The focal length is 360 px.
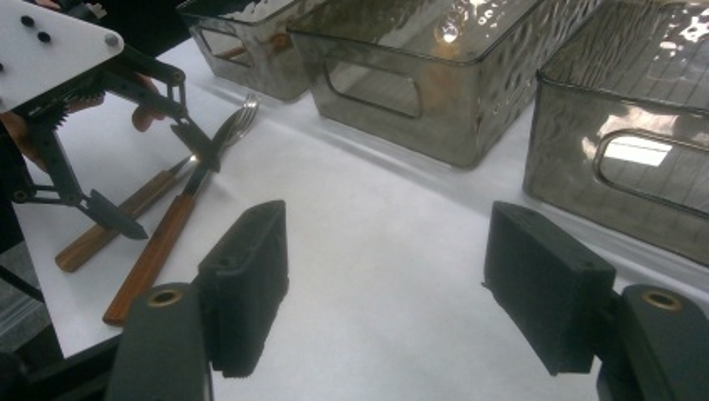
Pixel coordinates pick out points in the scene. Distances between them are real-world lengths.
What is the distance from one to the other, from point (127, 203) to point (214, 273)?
0.844 ft

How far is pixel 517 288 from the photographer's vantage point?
0.085 m

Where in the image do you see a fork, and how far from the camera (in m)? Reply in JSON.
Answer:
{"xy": [238, 121], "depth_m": 0.329}

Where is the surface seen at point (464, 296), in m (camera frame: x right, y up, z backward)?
(0.055, -0.048, -0.182)

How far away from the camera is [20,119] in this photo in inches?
7.75

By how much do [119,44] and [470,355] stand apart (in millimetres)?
245

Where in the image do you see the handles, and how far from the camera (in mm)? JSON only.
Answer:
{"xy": [154, 251], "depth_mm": 237}

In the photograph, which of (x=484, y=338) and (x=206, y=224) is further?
(x=206, y=224)

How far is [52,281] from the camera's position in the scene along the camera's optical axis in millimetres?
253

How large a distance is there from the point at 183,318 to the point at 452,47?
327 mm

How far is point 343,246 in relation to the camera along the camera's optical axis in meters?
0.218

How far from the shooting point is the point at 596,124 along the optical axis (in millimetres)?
153

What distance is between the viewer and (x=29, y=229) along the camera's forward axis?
11.78 inches

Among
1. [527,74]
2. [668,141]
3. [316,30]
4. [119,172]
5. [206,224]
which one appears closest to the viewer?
[668,141]

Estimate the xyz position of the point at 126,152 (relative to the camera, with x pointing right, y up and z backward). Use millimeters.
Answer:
(-218, 46, -347)

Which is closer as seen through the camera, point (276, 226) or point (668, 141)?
point (276, 226)

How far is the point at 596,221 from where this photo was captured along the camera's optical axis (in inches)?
7.37

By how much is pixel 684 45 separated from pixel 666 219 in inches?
7.69

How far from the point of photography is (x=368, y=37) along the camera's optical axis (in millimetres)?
328
